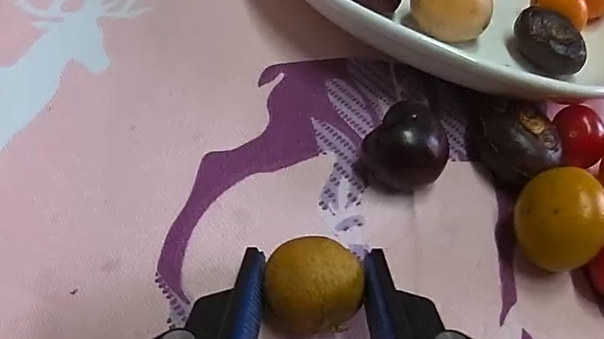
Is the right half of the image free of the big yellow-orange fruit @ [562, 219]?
No.
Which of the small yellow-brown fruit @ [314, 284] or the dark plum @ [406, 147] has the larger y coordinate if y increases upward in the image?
The dark plum.
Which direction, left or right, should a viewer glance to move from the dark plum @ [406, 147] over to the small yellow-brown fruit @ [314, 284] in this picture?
Left.
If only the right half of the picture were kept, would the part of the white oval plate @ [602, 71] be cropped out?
No.
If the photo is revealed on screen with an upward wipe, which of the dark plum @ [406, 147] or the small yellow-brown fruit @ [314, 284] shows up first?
The small yellow-brown fruit.
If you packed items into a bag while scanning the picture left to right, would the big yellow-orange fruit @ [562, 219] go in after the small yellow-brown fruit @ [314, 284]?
Yes.
